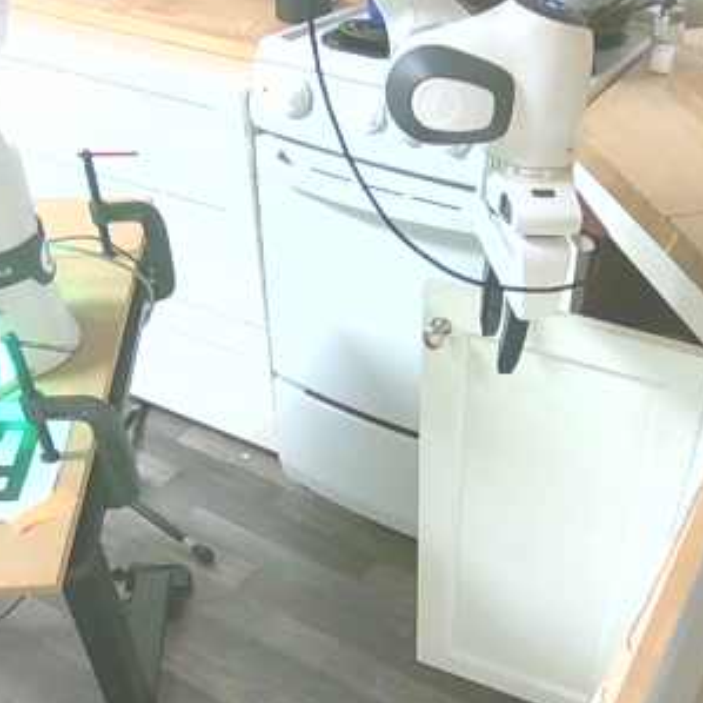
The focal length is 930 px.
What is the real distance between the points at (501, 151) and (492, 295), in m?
0.188
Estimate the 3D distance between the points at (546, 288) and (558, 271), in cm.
1.8
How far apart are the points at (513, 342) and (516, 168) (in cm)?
17.9
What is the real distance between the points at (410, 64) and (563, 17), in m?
0.130
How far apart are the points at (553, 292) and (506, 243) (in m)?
0.079
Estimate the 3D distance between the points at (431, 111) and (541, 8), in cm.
12.2
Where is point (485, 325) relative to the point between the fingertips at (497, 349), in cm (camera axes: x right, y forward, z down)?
-1.2, 1.8, -2.6
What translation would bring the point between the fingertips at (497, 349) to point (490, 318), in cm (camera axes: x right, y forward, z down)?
-0.7, 1.4, -3.3
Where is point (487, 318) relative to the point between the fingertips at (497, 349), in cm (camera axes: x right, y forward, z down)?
-0.9, 1.3, -3.3
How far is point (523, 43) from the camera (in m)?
0.762
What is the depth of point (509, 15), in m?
0.763
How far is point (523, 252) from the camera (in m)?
0.805
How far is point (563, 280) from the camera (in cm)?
82.1
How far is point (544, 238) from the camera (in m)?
0.811
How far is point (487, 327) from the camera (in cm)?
99.0
